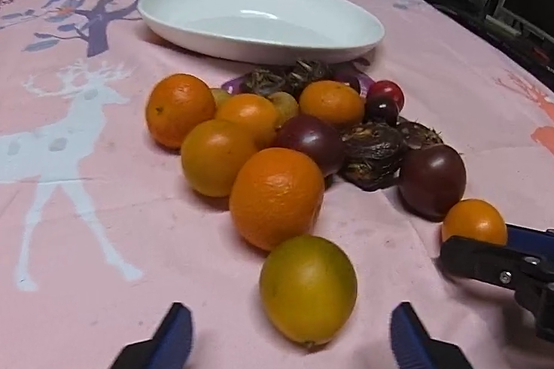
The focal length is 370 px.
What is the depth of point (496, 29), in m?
0.986
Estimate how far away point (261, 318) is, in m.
0.148
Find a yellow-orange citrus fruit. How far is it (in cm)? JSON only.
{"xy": [277, 189], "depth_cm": 14.6}
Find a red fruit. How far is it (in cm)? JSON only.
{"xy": [384, 87], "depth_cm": 25.7}
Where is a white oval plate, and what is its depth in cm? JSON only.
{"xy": [241, 20], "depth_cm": 36.9}
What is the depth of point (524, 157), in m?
0.271
